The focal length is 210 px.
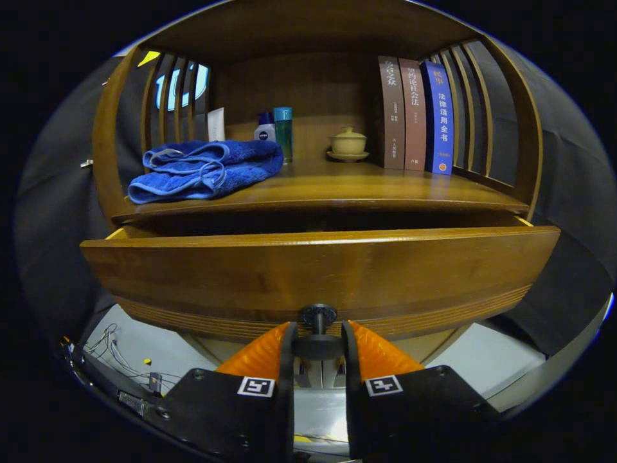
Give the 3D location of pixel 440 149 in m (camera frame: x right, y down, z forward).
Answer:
(0.218, -0.162, 0.278)

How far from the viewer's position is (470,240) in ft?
0.357

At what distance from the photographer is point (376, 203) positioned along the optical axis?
0.526 feet

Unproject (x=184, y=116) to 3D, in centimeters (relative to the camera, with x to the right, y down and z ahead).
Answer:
(-25.9, -27.1, 31.1)

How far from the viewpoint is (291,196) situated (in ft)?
0.584

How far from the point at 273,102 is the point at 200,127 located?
0.593 feet

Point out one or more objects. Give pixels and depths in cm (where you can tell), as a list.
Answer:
- countertop (355, 186): 20.0 cm
- drawer knob (318, 330)

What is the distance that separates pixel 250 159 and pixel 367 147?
0.967ft

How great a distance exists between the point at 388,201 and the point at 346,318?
11.0cm

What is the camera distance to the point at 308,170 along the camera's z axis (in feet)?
1.007

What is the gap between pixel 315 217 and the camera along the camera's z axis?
0.171 meters

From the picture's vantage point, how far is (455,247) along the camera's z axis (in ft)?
0.366

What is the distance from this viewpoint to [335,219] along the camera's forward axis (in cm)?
17.3

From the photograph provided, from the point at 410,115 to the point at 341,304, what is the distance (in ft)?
1.129

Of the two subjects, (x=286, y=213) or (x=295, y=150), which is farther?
(x=295, y=150)

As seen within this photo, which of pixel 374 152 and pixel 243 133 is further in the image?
pixel 243 133

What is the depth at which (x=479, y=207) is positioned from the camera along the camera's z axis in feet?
0.504

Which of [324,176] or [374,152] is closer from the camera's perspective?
[324,176]
